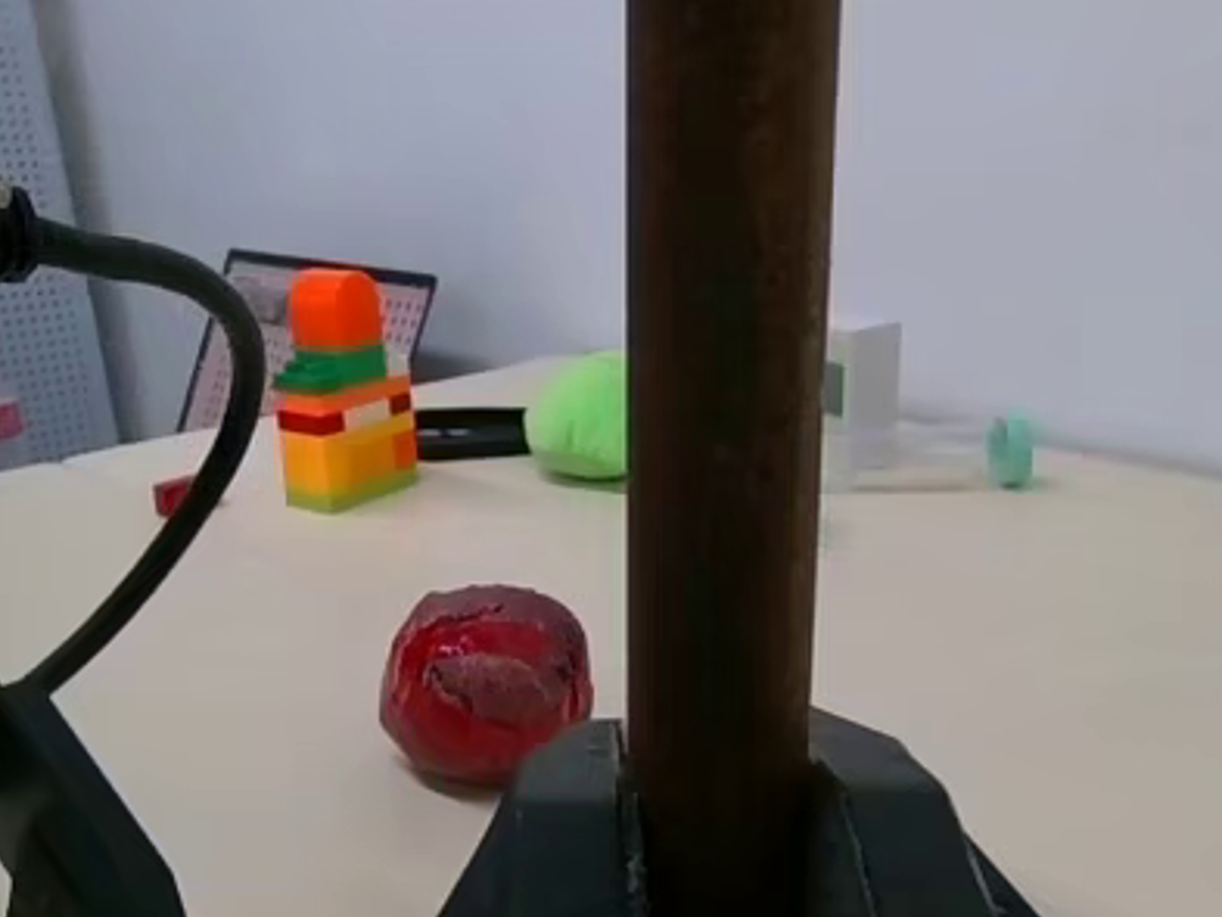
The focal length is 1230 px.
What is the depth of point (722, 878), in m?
0.080
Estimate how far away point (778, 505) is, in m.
0.075
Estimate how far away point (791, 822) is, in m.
0.081
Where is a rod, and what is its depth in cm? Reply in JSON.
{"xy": [735, 365], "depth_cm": 7.3}
